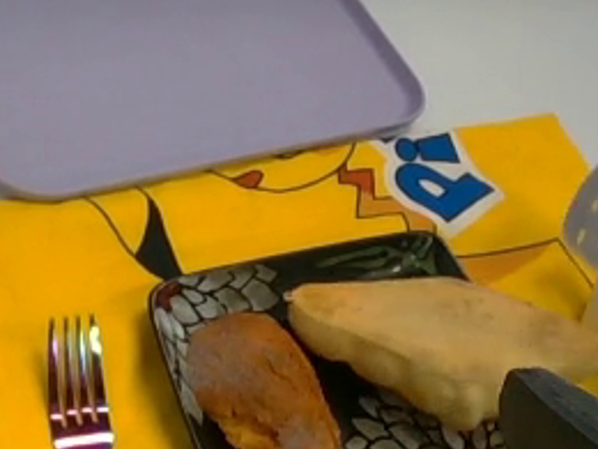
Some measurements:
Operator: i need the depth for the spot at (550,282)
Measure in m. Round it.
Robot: 0.57 metres
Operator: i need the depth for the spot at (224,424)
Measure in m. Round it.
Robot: 0.40 metres
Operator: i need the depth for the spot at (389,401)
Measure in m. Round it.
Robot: 0.46 metres
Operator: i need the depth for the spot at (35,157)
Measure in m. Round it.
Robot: 0.47 metres
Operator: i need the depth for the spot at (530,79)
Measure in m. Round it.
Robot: 0.70 metres
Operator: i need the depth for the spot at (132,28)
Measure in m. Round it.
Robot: 0.56 metres
